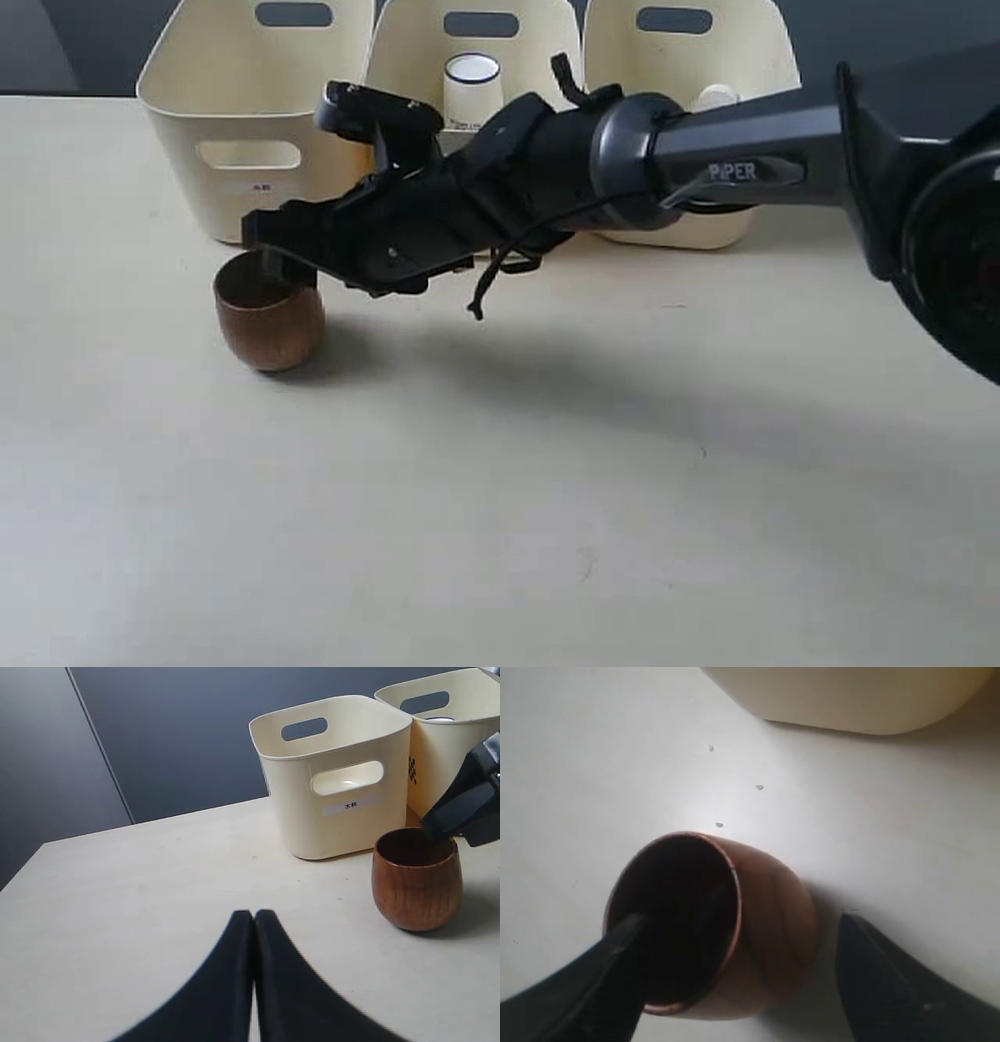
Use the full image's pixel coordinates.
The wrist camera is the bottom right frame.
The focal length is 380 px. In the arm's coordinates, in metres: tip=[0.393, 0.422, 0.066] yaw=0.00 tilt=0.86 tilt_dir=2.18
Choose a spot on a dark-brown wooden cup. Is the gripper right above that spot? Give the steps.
Dark-brown wooden cup: at (769, 916)
Going straight down, the gripper lands at: (770, 942)
Gap right in the image ~ -0.002 m
Gap up in the image ~ 0.009 m
Image right, in the arm's axes = (cos(yaw), sin(yaw)) = (cos(0.00), sin(0.00)) = (1.000, 0.000)
Image up, in the arm's axes = (-sin(yaw), cos(yaw)) = (0.000, 1.000)
Move = gap right * image right + gap up * image up = -0.002 * (1.000, 0.000) + 0.009 * (0.000, 1.000) = (-0.002, 0.009) m
Goal = tip + move = (0.393, 0.422) + (-0.002, 0.009) = (0.391, 0.431) m
Distance to move = sqrt((-0.002)**2 + 0.009**2) = 0.009 m
Lined up (within 0.02 m)? 0.009 < 0.02, so yes
